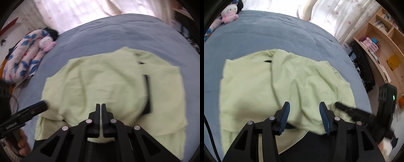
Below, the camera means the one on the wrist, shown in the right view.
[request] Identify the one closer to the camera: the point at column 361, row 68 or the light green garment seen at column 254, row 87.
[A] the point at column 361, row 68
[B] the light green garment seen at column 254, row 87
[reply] B
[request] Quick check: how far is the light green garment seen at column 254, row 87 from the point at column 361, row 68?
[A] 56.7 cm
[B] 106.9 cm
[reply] B
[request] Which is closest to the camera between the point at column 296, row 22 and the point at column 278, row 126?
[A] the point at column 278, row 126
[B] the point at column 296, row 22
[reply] A
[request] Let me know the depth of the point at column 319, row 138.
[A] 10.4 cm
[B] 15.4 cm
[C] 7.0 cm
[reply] B
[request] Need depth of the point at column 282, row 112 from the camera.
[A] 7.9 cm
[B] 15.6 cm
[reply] A
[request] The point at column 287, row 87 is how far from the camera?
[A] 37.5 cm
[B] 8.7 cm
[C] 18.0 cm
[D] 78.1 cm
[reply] C
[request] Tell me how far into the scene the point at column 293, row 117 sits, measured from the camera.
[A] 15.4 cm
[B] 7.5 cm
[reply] A
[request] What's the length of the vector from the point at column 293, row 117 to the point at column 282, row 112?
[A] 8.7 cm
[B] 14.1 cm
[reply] A
